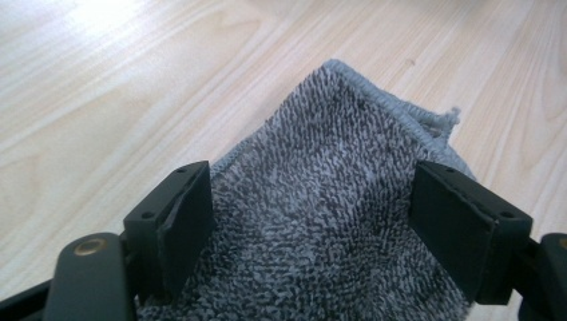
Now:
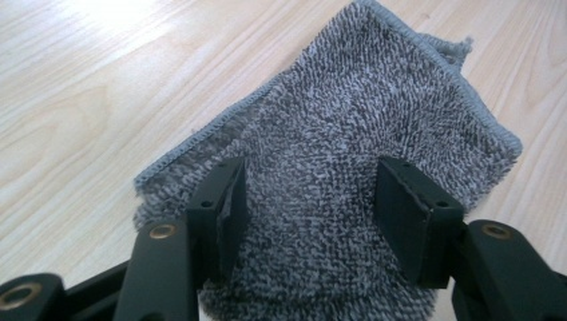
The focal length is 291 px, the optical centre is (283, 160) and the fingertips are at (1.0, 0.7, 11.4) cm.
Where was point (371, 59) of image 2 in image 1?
[344, 132]
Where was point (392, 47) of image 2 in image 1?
[368, 119]
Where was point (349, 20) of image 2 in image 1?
[318, 89]
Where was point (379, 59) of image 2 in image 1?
[353, 133]
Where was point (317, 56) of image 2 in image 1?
[281, 131]
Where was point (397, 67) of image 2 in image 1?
[375, 146]
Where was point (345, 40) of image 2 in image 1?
[314, 112]
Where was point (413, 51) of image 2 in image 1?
[393, 126]
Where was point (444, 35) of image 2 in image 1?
[431, 86]
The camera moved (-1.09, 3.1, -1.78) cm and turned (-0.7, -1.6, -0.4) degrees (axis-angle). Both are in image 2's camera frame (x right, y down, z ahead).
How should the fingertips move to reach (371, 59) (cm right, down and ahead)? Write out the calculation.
Match in image 1: (344, 132)
Lens distortion: small
Without the rotation = (344, 132) rotated by (0.7, 1.6, 0.4) degrees = (353, 129)
Parallax in y = 129 - 59 = 70 px
Pixels from centre = 129 - 160 = -31 px
Depth = (focal length * move down - pixels from centre * move ahead) / parallax = (291 * 3.1 - (-31) * (-1.78)) / 70 = (902.1 - 55.18) / 70 = 846.92 / 70 = 12.1 cm
Right of the camera = (x - centre x) * depth / focal length = (371 - 283) * 12.1 / 291 = 3.7 cm
Down from the camera = (y - centre y) * depth / focal length = (59 - 160) * 12.1 / 291 = -4.2 cm
From the fingertips = (right, down, depth) - fingertips = (3.7, -4.2, 12.1) - (1.0, 0.7, 11.4) = (2.7, -4.9, 0.7) cm
If I closed now, would that point be between the fingertips? no
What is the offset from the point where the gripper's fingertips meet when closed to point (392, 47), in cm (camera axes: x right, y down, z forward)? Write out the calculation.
Match in image 1: (368, 119)
Lens distortion: small
Without the rotation = (368, 119) rotated by (0.7, 1.6, 0.4) degrees = (377, 116)
Parallax in y = 116 - 47 = 69 px
Pixels from centre = 116 - 160 = -44 px
Depth = (focal length * move down - pixels from centre * move ahead) / parallax = (291 * 3.1 - (-44) * (-1.78)) / 69 = (902.1 - 78.32) / 69 = 823.78 / 69 = 11.9 cm
Right of the camera = (x - centre x) * depth / focal length = (392 - 283) * 11.9 / 291 = 4.5 cm
Down from the camera = (y - centre y) * depth / focal length = (47 - 160) * 11.9 / 291 = -4.6 cm
From the fingertips = (right, down, depth) - fingertips = (4.5, -4.6, 11.9) - (1.0, 0.7, 11.4) = (3.5, -5.3, 0.5) cm
If I closed now, would that point be between the fingertips? no
